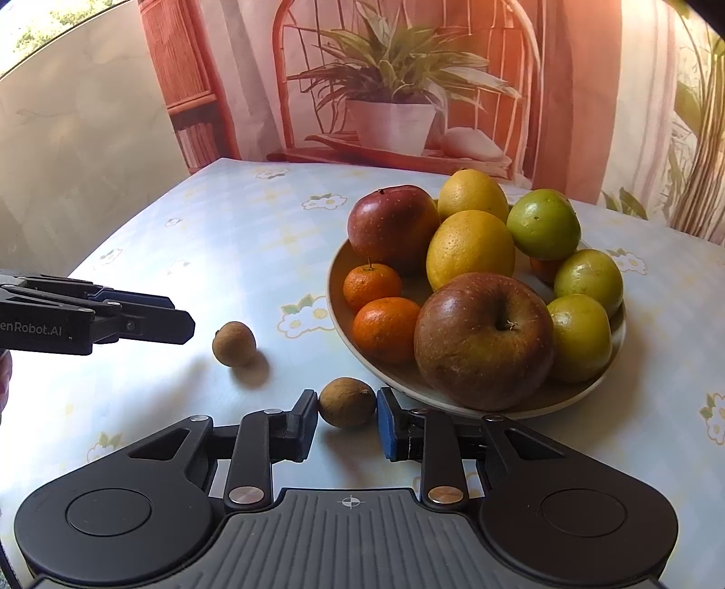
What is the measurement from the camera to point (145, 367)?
0.705 feet

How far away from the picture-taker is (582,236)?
0.834 ft

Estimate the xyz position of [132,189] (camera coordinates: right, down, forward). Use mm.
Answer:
(-629, -374, 805)

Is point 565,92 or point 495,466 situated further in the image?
point 565,92

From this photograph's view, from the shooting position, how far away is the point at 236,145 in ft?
1.924

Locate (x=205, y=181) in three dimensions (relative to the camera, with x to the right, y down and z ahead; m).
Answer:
(-0.217, -0.208, 0.459)

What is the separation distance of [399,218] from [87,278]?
36.8cm

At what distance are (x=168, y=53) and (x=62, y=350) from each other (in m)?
0.696

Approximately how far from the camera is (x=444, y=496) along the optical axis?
0.183 feet

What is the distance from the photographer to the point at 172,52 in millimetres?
453

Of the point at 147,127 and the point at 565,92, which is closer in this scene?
the point at 565,92

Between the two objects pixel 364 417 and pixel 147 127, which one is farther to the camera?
pixel 147 127

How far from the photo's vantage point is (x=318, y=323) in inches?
8.76

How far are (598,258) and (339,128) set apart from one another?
18.17 inches

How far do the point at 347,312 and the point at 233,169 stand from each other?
39.8 cm

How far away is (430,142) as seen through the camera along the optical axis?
43.4cm

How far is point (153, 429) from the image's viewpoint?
0.179 m

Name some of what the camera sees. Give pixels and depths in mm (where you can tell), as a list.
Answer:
- flowered tablecloth (236, 227): 331 mm
- oranges (385, 329): 166 mm
- big apple (483, 340): 122 mm
- shallow bowl (476, 410)
